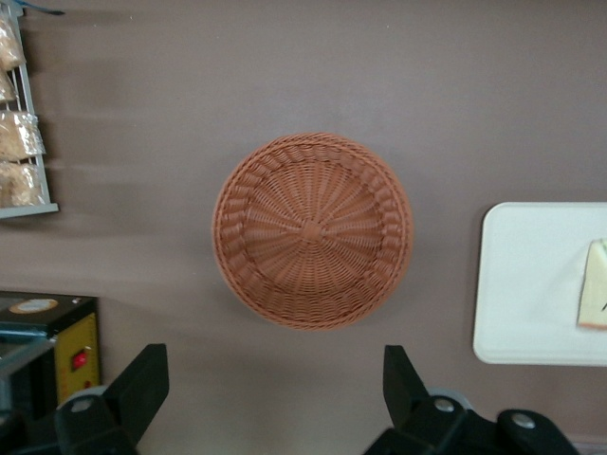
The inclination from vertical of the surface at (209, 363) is 90°.
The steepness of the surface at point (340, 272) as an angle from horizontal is 2°.
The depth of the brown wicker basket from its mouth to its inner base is 49 mm.
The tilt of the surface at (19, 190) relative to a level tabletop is 18°.
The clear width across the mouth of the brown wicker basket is 275 mm.
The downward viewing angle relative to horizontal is 81°.
